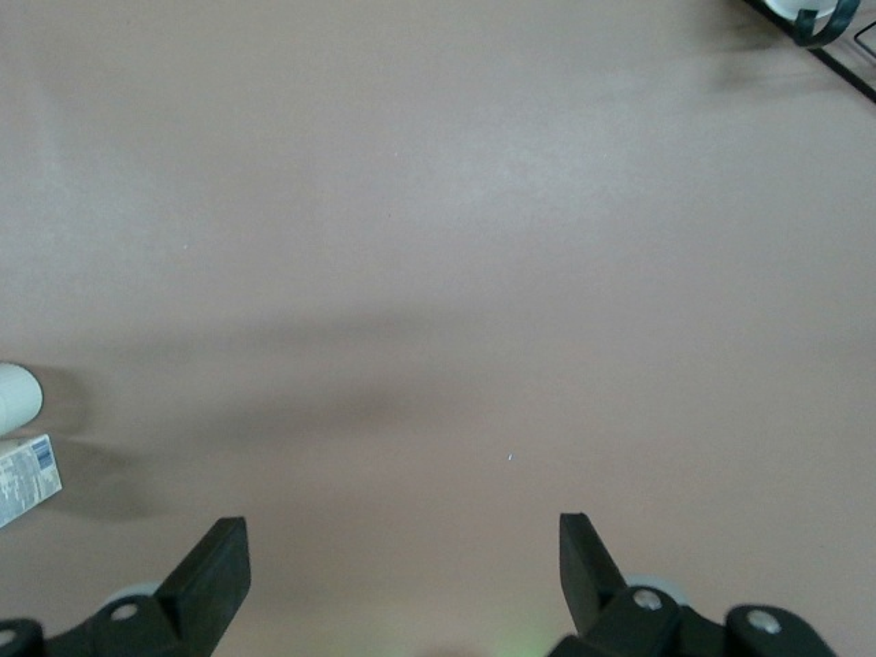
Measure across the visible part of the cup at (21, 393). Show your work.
Physical size ≈ 7.0 cm
Edges: (21, 366), (21, 427)
Size in the image = 427 − 366 = 61 px
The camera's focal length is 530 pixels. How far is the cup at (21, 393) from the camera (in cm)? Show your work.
Distance = focal length × physical size / size in the image = 530 × 7.0 / 61 = 60.8 cm
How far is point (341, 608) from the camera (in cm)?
66.3
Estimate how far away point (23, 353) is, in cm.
60.9
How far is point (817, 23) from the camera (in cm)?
46.2
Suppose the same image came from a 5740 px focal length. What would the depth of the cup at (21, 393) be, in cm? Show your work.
Distance = focal length × physical size / size in the image = 5740 × 7.0 / 61 = 658.7 cm
